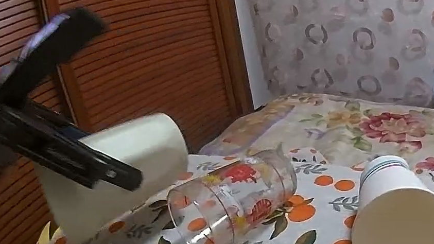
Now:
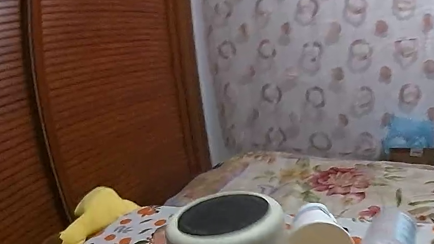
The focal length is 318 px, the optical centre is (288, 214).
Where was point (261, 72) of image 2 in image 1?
[305, 12]
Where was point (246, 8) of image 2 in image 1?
out of view
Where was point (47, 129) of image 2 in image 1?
[65, 78]
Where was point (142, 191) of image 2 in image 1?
hidden
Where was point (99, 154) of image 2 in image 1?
[126, 99]
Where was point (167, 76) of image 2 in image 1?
[201, 15]
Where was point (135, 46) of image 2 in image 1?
out of view
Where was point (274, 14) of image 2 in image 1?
out of view
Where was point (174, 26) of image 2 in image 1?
out of view
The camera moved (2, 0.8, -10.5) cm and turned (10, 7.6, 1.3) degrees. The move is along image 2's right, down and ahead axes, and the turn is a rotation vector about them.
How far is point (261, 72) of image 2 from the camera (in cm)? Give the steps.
In image 1: (305, 12)
Lens distortion: too large to triangulate
Depth by eye ≈ 210.8 cm
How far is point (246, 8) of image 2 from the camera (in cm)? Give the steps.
In image 1: out of view, so can't triangulate
Depth by eye ≈ 191.1 cm
